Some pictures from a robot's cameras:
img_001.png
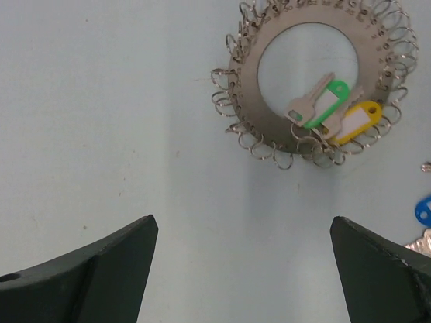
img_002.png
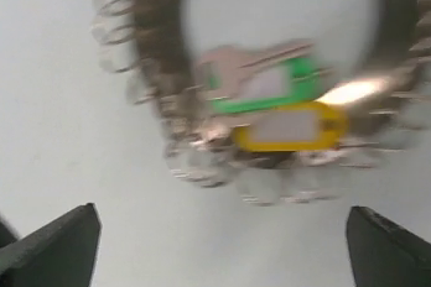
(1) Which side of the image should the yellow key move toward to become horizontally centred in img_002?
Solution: left
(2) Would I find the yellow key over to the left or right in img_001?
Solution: right
